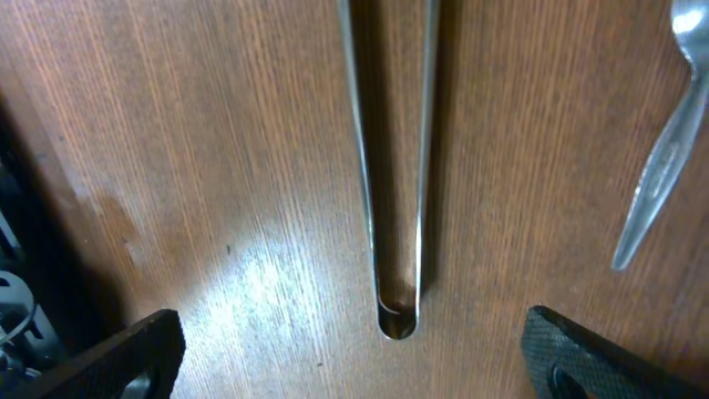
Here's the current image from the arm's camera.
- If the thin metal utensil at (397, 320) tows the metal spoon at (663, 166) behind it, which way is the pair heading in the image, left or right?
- Left.
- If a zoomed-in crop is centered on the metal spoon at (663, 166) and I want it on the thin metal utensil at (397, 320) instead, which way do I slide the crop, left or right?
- Left.
